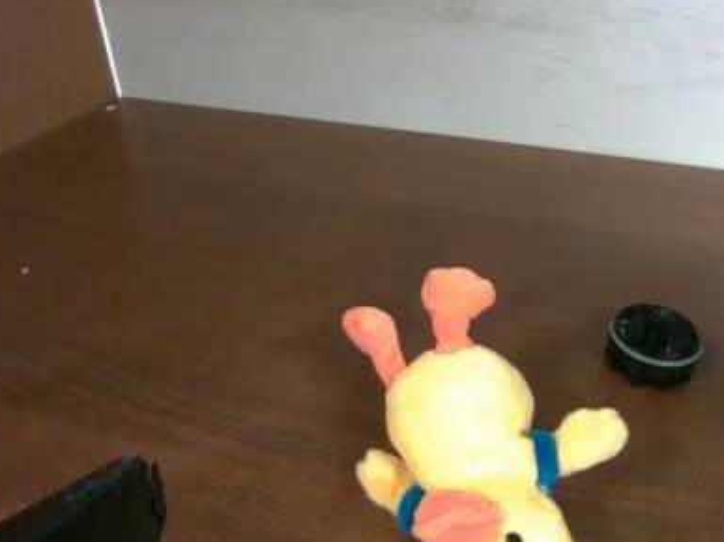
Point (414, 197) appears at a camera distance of 52 cm.
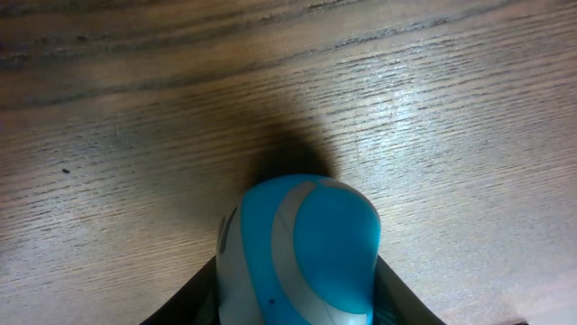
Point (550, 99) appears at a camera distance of 11 cm.
